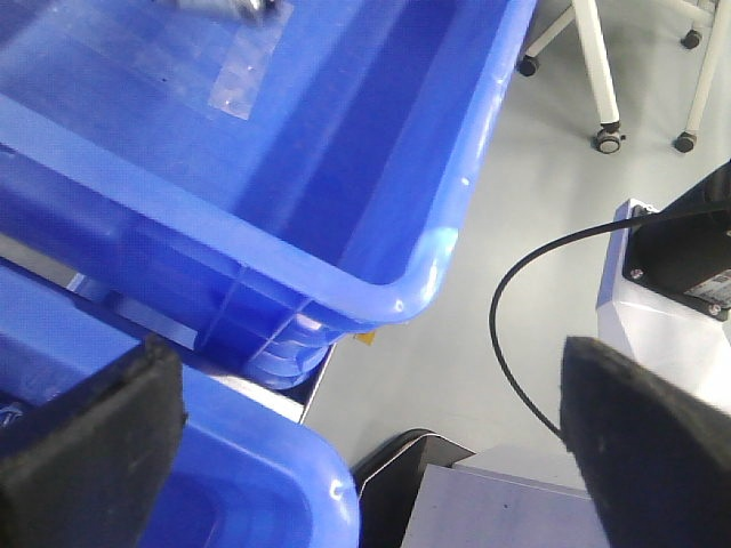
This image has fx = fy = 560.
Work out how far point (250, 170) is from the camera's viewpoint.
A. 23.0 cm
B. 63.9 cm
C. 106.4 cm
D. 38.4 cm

D.

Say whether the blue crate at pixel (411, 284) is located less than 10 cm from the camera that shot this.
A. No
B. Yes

A.

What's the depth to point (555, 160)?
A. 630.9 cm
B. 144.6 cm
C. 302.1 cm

B.

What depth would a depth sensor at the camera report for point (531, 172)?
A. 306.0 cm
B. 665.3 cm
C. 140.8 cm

C.

